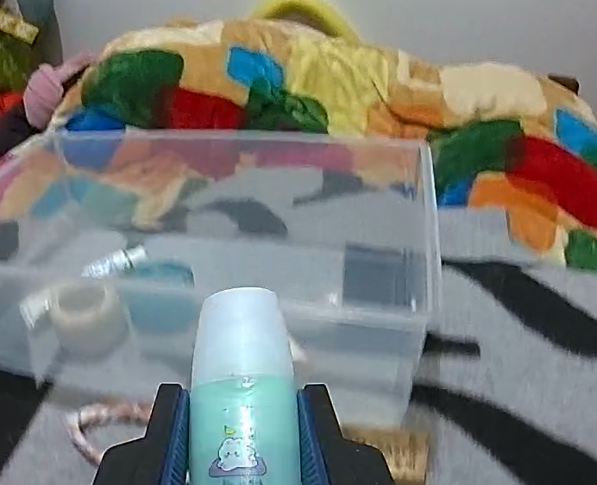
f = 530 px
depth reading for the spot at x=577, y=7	144 cm
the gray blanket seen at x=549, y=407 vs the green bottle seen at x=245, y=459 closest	the green bottle
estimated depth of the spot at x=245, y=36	85 cm
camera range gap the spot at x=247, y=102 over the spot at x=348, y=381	58 cm
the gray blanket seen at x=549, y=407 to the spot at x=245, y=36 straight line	78 cm
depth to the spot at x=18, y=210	31 cm
